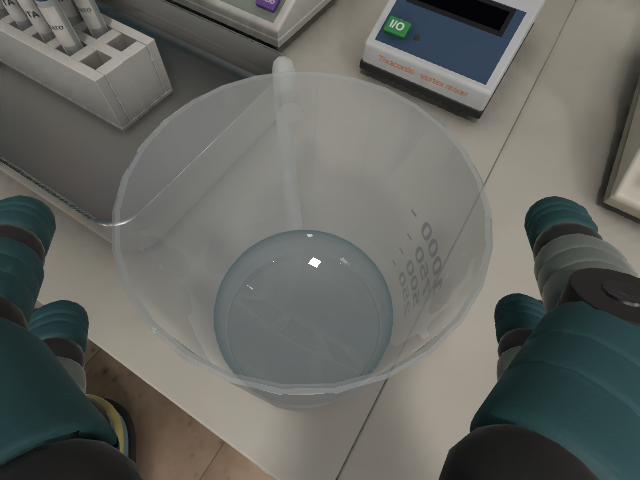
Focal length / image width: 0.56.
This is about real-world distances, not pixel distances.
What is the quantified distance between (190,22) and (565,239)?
1.201 feet

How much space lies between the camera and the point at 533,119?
343 millimetres

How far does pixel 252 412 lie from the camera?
217mm

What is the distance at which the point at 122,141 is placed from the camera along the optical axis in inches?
12.04

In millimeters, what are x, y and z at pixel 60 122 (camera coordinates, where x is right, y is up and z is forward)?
(-219, 99, 313)

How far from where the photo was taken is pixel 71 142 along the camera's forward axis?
0.30 metres

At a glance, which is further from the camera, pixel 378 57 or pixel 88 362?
pixel 88 362

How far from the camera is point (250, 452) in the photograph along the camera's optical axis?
0.681ft

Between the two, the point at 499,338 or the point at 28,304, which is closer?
the point at 28,304

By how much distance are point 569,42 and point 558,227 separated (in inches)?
16.78

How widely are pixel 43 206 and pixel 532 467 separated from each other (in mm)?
125

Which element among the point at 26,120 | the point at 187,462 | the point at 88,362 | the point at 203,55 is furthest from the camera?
the point at 88,362

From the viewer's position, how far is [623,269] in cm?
7.7

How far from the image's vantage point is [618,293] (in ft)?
0.22

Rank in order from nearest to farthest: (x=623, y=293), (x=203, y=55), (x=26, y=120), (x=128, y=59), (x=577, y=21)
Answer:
(x=623, y=293) → (x=128, y=59) → (x=26, y=120) → (x=203, y=55) → (x=577, y=21)

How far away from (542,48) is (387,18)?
0.621ft

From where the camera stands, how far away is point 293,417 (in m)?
0.22

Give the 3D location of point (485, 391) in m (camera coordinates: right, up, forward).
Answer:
(0.102, -0.093, 0.228)

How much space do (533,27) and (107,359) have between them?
123.2 centimetres

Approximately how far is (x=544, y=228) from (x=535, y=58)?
1.236ft

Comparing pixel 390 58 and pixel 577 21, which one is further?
pixel 577 21

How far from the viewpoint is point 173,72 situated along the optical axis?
0.35 m

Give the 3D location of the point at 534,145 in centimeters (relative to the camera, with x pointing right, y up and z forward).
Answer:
(18.9, 8.3, 32.8)
